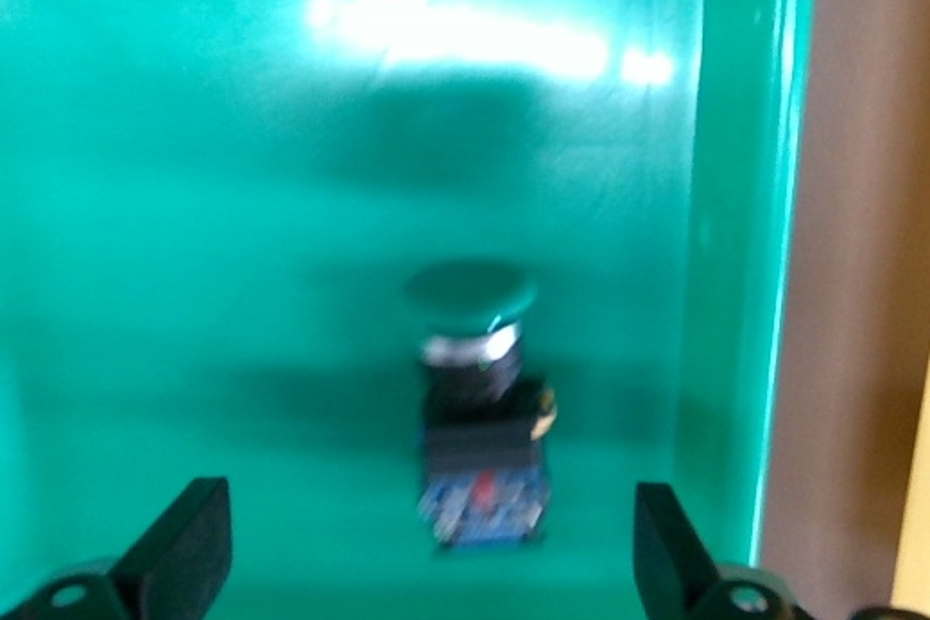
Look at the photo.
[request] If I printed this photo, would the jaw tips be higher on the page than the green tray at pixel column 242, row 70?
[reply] no
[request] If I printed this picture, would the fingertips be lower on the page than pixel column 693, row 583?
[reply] no
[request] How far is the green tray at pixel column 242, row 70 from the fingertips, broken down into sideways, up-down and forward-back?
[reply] 58 millimeters left, 106 millimeters up and 47 millimeters forward
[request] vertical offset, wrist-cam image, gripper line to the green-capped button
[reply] 39 millimeters up
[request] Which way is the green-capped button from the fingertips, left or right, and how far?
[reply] 5 millimeters right
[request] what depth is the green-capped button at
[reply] 212 millimeters
